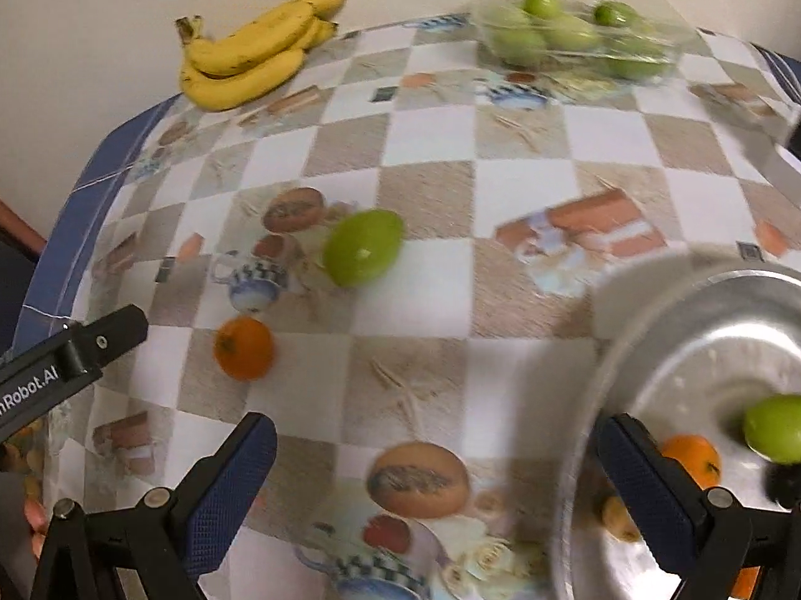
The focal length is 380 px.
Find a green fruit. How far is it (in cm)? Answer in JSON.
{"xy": [362, 248], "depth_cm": 19.8}
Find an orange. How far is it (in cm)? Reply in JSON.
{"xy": [244, 344], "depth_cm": 19.3}
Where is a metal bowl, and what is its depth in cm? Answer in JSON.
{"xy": [732, 338], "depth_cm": 16.5}
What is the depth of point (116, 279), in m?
0.285
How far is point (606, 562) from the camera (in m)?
0.138
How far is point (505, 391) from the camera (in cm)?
18.5
